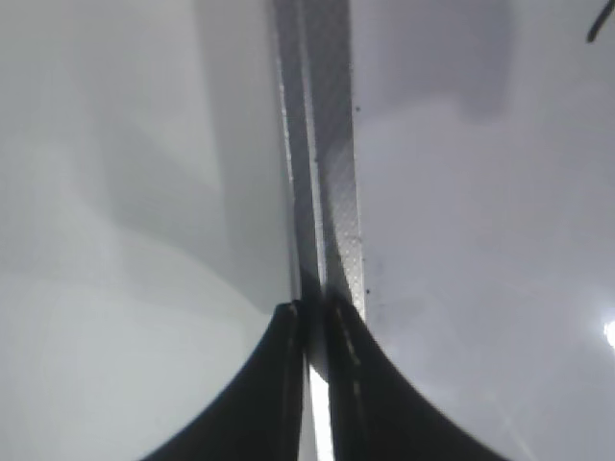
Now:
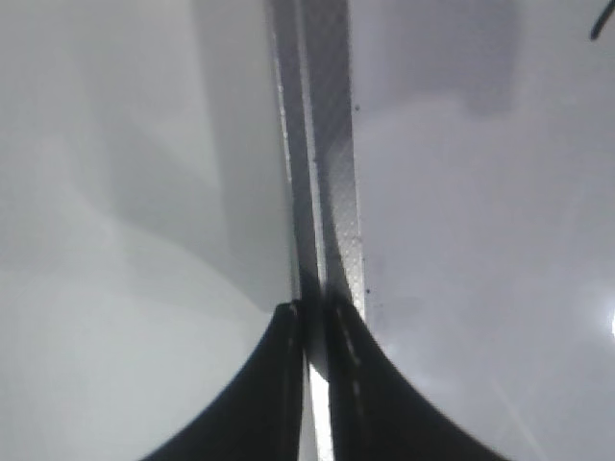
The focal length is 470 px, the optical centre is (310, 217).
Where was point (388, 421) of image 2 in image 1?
on the gripper
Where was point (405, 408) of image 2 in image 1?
on the gripper
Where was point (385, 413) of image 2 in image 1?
on the gripper
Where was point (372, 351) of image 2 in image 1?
on the gripper
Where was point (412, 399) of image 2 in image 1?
on the gripper
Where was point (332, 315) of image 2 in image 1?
on the gripper
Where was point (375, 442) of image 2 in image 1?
on the gripper
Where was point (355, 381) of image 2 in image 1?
on the gripper
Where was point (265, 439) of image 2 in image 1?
on the gripper
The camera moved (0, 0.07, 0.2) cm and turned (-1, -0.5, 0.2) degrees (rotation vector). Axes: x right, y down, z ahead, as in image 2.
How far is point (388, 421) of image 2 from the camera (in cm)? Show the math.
Match in image 1: it moves with the camera, so can't triangulate
Depth by eye ≈ 7.1 cm
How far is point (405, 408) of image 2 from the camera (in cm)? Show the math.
Match in image 1: it moves with the camera, so can't triangulate
Depth by eye ≈ 7.4 cm
